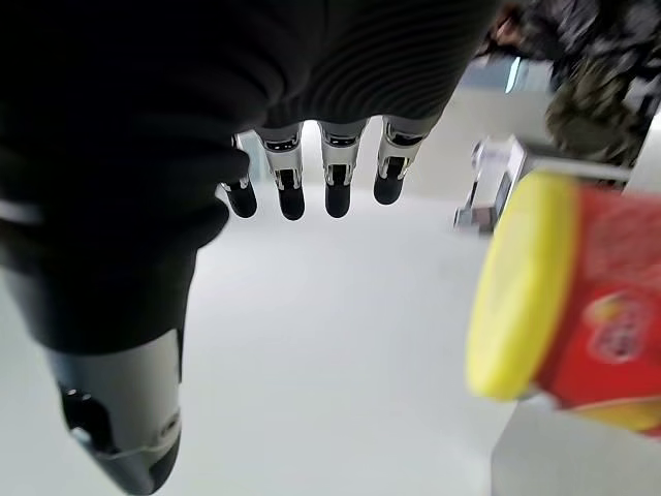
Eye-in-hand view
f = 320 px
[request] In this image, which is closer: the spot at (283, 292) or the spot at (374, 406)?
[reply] Of the two, the spot at (283, 292) and the spot at (374, 406), the one nearest the camera is the spot at (374, 406).
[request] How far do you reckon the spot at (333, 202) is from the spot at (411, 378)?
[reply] The spot at (333, 202) and the spot at (411, 378) sit about 78.8 centimeters from each other.
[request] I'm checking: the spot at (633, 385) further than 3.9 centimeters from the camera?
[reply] Yes
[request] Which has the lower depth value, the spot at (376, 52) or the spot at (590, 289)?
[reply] When the spot at (376, 52) and the spot at (590, 289) are compared by distance to the camera, the closer is the spot at (376, 52).
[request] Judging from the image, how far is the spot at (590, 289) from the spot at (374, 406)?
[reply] The straight-line distance between the spot at (590, 289) and the spot at (374, 406) is 78.3 centimeters.
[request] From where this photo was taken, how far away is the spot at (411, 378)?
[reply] The spot at (411, 378) is at a depth of 84.3 centimeters.
